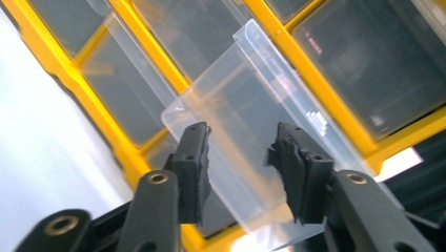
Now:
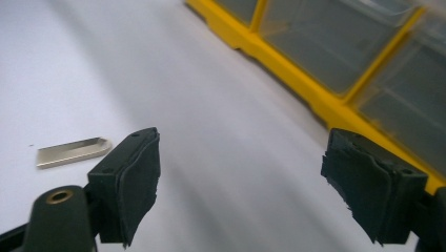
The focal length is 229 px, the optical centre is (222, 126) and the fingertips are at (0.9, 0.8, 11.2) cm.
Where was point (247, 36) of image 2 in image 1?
[67, 68]
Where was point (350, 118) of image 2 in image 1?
[140, 167]
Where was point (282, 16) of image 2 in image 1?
[111, 59]
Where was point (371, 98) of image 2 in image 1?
[161, 151]
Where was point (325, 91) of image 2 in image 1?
[127, 140]
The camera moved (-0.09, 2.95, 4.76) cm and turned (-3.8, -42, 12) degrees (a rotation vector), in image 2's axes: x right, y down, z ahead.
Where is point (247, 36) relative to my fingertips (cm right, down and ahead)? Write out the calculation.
Match in image 1: (67, 68)
Lens distortion: small
Corrected for the turn = (67, 68) rotated by (3.8, 42, -12) degrees = (244, 75)
Parallax in y = 75 - 36 = 39 px
Pixels from centre = 75 - 126 = -51 px
Depth = (focal length * move down - pixels from centre * move ahead) / parallax = (229 * 2.95 - (-51) * 4.76) / 39 = (675.55 - (-242.76)) / 39 = 918.31 / 39 = 23.5 cm
Right of the camera: about 2.7 cm
Down from the camera: about -9.4 cm
From the fingertips = (right, down, depth) - fingertips = (2.7, -9.4, 23.5) - (0.9, 0.8, 11.2) = (1.8, -10.2, 12.3) cm
Between the fingers? no
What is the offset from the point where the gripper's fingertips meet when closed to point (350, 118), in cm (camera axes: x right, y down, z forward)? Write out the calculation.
Match in image 1: (140, 167)
Lens distortion: small
Corrected for the turn = (140, 167) rotated by (3.8, 42, -12) degrees = (324, 150)
Parallax in y = 150 - 118 = 32 px
Pixels from centre = 150 - 126 = 24 px
Depth = (focal length * move down - pixels from centre * move ahead) / parallax = (229 * 2.95 - 24 * 4.76) / 32 = (675.55 - 114.24) / 32 = 561.31 / 32 = 17.5 cm
Right of the camera: about 9.9 cm
Down from the camera: about -0.7 cm
From the fingertips = (right, down, depth) - fingertips = (9.9, -0.7, 17.5) - (0.9, 0.8, 11.2) = (9.0, -1.5, 6.3) cm
Between the fingers? no
